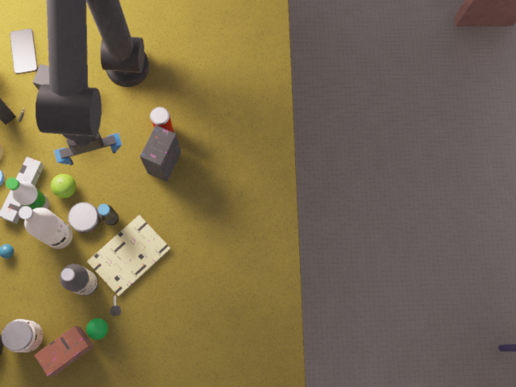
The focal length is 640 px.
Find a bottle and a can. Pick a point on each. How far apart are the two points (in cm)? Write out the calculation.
Bottle: pixel (46, 226), depth ≈ 159.7 cm
Can: pixel (84, 218), depth ≈ 178.1 cm
Gap in the image plane ≈ 4.8 cm
Depth gap = 178.1 - 159.7 = 18.4 cm
Distance = √(gap in the image plane² + depth gap²) = √(4.8² + 18.4²) = 19.0 cm
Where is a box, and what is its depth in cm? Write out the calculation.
Pixel: (64, 351)
Opposite edges: (55, 339), (72, 362)
Apparent size = √((72 - 55)² + (362 - 339)²) = 29 px
Actual size ≈ 7.4 cm
Depth = focal length · actual size / apparent size = 640 · 7.4 / 29 = 163.3 cm
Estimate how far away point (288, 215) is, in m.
1.840
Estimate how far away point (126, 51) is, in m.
1.767
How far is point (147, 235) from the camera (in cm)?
179.7
